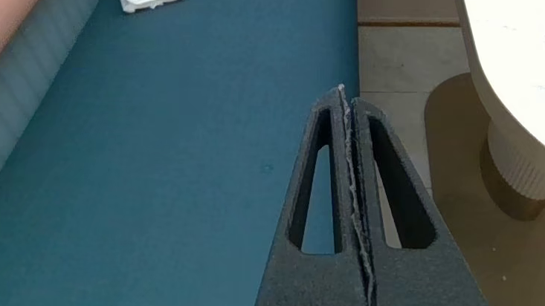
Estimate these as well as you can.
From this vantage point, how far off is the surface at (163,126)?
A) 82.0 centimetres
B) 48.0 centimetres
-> A) 82.0 centimetres
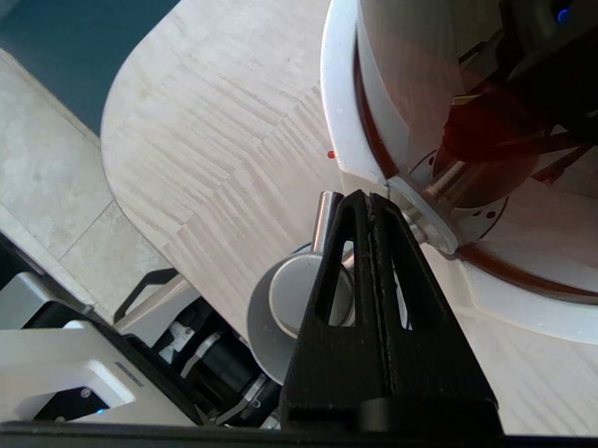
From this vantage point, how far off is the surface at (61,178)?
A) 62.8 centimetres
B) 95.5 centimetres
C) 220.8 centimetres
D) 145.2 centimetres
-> D) 145.2 centimetres
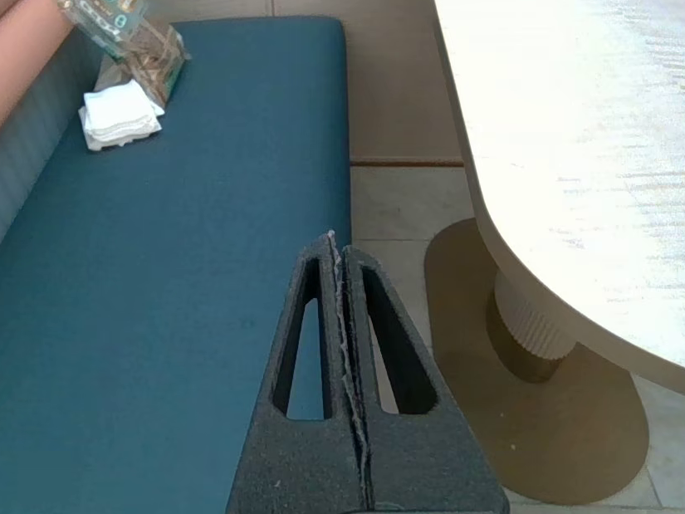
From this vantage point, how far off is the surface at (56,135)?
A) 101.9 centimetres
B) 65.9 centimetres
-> A) 101.9 centimetres
